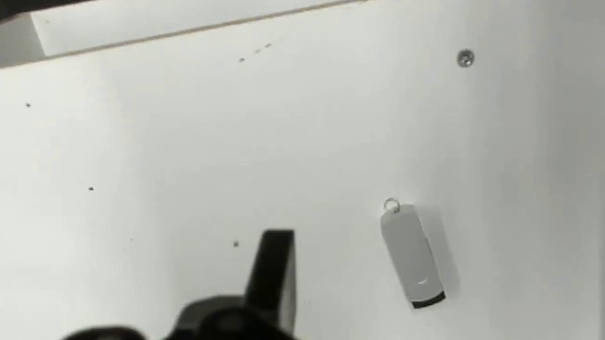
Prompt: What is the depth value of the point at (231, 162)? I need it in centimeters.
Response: 31.0

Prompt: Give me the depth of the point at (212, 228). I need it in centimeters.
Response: 32.2

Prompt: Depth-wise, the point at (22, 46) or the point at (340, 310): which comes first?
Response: point at (340, 310)

